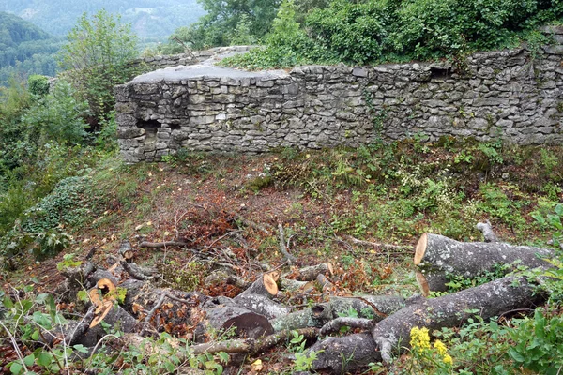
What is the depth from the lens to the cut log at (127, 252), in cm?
590.6
